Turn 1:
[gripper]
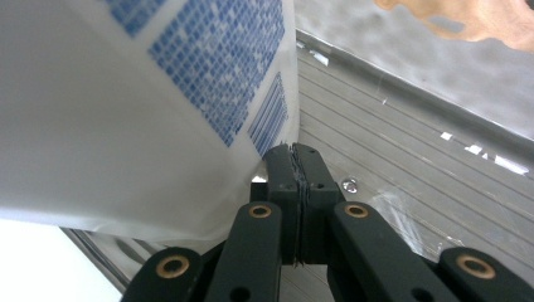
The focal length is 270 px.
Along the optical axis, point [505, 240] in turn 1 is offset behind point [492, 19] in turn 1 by 0.020 metres.
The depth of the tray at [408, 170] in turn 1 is 0.144 metres.
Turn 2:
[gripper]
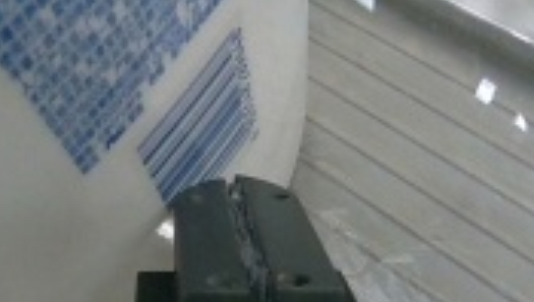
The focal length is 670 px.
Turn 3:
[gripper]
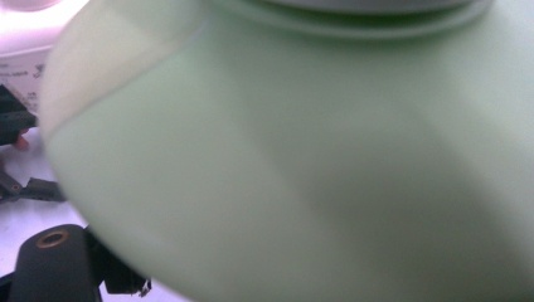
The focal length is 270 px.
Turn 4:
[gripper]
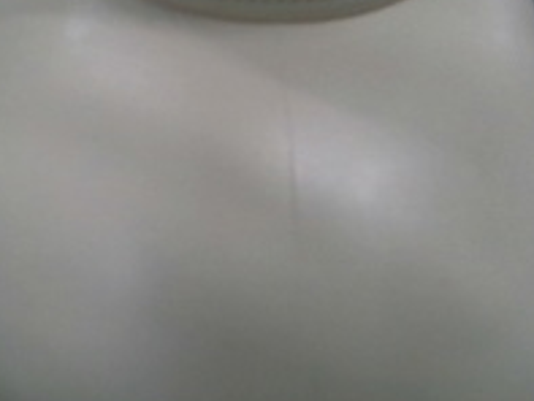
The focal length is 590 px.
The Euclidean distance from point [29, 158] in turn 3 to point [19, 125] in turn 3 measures 0.048 metres.
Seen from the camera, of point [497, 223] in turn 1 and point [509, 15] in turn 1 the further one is point [497, 223] in turn 1.
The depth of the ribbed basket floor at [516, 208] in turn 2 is 0.161 metres.
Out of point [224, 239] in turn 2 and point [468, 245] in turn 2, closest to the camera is point [224, 239] in turn 2.
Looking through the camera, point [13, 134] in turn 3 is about 0.291 metres away.
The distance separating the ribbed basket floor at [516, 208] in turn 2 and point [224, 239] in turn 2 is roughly 0.094 metres.
